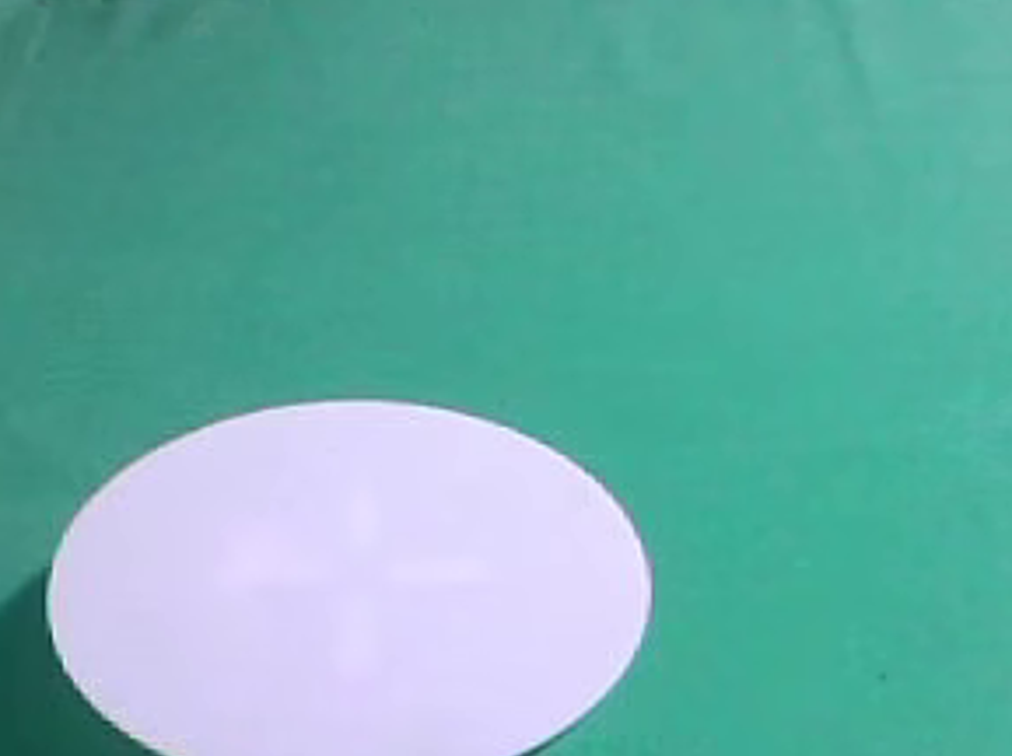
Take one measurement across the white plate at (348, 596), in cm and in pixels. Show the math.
True span ≈ 12.0 cm
Opposite edges: (47, 596), (653, 596)
Apparent span = 653 − 47 = 606 px
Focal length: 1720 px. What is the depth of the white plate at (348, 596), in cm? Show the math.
Depth = focal length × true span / apparent span = 1720 × 12.0 / 606 = 34.1 cm
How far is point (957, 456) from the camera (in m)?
0.384
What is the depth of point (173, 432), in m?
0.413
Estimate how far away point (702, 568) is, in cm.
35.9
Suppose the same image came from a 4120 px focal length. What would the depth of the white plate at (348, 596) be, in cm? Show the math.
Depth = focal length × true span / apparent span = 4120 × 12.0 / 606 = 81.6 cm
